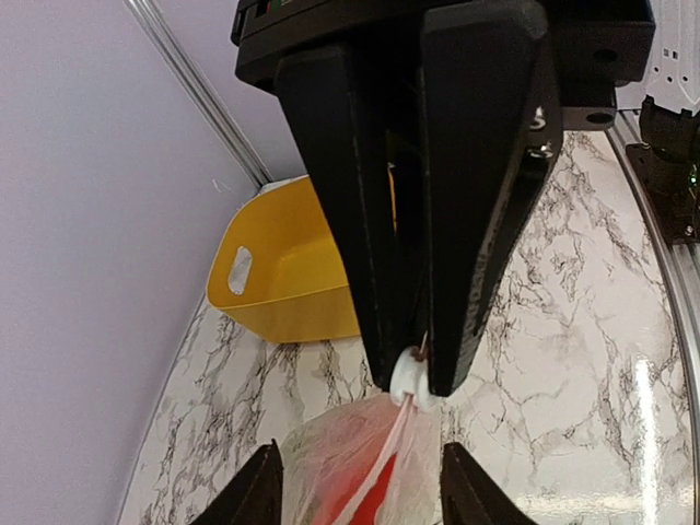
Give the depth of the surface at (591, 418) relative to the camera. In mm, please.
About 283 mm
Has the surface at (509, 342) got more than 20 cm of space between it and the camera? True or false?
True
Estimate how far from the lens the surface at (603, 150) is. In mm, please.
About 475 mm
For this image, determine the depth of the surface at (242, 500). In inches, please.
About 2.5 in
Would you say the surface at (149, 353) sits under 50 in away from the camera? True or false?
True
